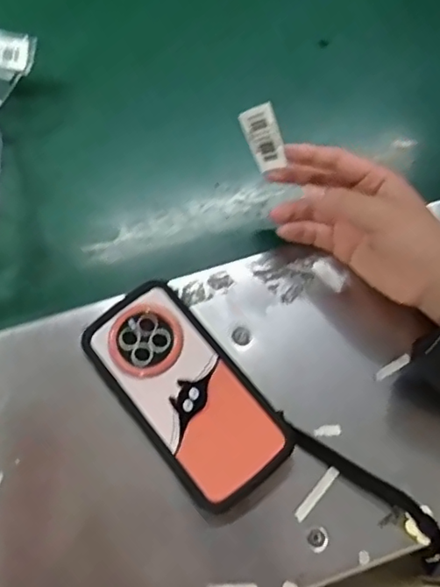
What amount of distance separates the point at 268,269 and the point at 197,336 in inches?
3.49

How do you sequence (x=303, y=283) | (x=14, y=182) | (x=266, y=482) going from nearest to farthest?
(x=266, y=482) < (x=303, y=283) < (x=14, y=182)

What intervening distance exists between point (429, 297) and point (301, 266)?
0.327ft

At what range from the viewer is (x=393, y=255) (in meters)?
0.41

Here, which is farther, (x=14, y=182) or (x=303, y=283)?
(x=14, y=182)

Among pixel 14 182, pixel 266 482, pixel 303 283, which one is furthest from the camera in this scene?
pixel 14 182

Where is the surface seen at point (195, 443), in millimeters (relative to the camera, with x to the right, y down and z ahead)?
(-18, 105, 394)

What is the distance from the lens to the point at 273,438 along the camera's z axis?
39.2 cm

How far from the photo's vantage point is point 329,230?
1.500ft

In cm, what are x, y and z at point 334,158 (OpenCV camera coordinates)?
(8.4, -10.1, 42.7)

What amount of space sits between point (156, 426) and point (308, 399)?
0.12 m

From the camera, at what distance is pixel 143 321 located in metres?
0.42

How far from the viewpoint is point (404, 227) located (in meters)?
0.40

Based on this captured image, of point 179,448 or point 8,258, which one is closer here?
point 179,448

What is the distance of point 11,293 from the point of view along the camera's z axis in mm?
473

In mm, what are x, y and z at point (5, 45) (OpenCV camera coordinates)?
(-199, -230, 515)

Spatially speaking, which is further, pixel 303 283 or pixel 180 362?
pixel 303 283

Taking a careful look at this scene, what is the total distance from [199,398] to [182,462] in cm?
4.6

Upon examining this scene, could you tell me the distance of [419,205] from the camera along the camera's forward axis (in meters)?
0.41

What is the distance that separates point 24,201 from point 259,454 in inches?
11.85

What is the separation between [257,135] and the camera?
1.460 ft

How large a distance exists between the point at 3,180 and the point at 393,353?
0.37 m

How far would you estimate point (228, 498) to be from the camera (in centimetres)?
38.2
